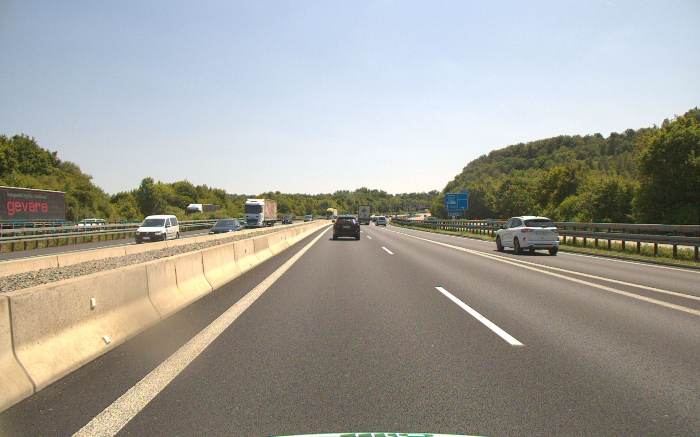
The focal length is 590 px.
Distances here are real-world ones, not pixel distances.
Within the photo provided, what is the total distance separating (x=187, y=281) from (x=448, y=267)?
10.2 m

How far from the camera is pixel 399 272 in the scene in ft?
55.7

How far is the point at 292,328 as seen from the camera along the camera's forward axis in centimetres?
826

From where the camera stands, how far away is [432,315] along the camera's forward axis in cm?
934

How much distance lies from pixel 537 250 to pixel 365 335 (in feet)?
62.4

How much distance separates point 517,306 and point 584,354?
3.68 metres

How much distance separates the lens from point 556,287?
13524 mm

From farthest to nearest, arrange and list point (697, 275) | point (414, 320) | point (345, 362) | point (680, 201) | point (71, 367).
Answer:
point (680, 201) → point (697, 275) → point (414, 320) → point (345, 362) → point (71, 367)

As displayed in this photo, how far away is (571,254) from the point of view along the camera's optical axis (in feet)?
85.7

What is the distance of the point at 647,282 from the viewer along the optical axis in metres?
14.6

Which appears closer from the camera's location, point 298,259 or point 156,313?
point 156,313

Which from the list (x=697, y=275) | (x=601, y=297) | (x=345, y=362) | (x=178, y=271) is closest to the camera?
(x=345, y=362)

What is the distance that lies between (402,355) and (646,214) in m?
55.9

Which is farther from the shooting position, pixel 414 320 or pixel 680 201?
pixel 680 201

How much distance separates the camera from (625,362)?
6406mm

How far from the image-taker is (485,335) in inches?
309

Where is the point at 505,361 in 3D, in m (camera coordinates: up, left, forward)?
(-1.51, -1.62, 6.37)

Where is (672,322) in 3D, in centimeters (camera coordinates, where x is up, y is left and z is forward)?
(-156, -480, 893)

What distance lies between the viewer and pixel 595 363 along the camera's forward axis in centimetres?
638

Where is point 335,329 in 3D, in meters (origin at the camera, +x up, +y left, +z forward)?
(-1.52, 0.29, 8.17)

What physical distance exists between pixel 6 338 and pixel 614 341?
22.1 feet

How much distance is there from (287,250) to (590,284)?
1557 cm

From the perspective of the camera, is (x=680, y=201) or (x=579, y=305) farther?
(x=680, y=201)
